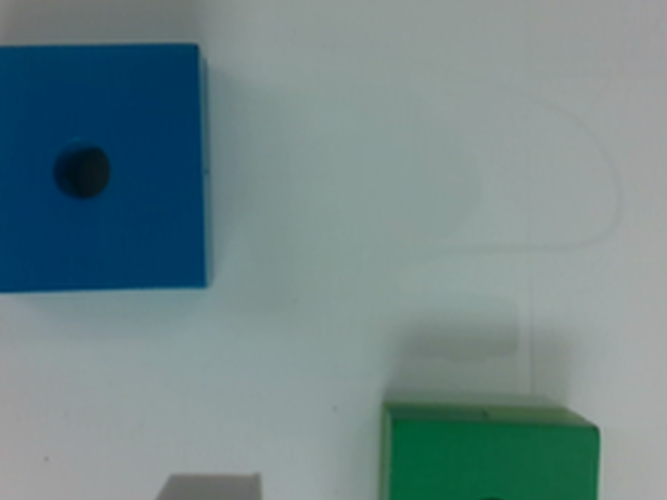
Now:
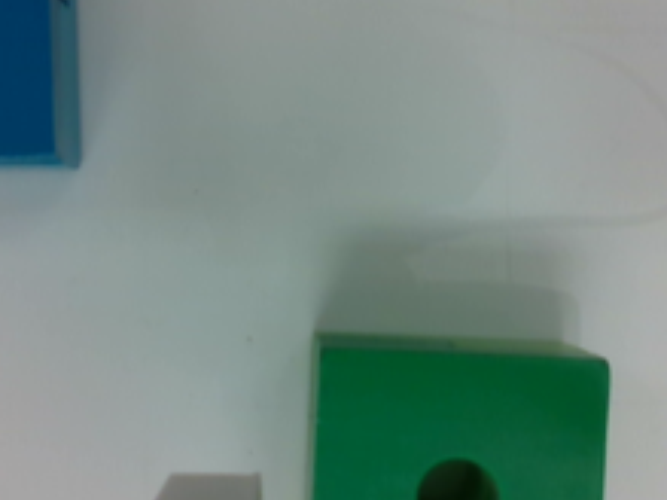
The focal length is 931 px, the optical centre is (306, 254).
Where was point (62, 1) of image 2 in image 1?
[206, 173]
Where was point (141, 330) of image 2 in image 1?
[256, 402]
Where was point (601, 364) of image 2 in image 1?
[593, 429]
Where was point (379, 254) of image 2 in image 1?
[430, 345]
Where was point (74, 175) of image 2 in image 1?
[209, 291]
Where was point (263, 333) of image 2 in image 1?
[345, 404]
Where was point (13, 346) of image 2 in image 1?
[164, 414]
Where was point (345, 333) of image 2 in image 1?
[406, 404]
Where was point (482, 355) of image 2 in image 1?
[507, 423]
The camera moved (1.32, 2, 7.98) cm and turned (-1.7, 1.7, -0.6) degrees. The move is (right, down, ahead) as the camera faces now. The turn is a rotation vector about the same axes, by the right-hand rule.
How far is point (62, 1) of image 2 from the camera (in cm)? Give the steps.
In image 1: (206, 173)
Lens distortion: small
With the camera's turn undone = (206, 173) rotated by (1.7, -1.7, 0.6) degrees = (179, 144)
Parallax in y = 144 − 1 = 143 px
Pixels from centre = 144 − 254 = -110 px
Depth = (focal length × move down − pixels from centre × move ahead) ÷ parallax = (931 × 2 − (-110) × 7.98) ÷ 143 = (1862 − (-877.8)) ÷ 143 = 2739.8 ÷ 143 = 19.2 cm
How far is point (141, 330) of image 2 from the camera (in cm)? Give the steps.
In image 1: (256, 402)
Lens distortion: small
With the camera's turn undone = (256, 402) rotated by (1.7, -1.7, 0.6) degrees = (227, 373)
Parallax in x = 227 − 141 = 86 px
Pixels from centre = 227 − 306 = -79 px
Depth = (focal length × move right − pixels from centre × move ahead) ÷ parallax = (931 × 1.32 − (-79) × 7.98) ÷ 86 = (1228.92 − (-630.42)) ÷ 86 = 1859.34 ÷ 86 = 21.6 cm
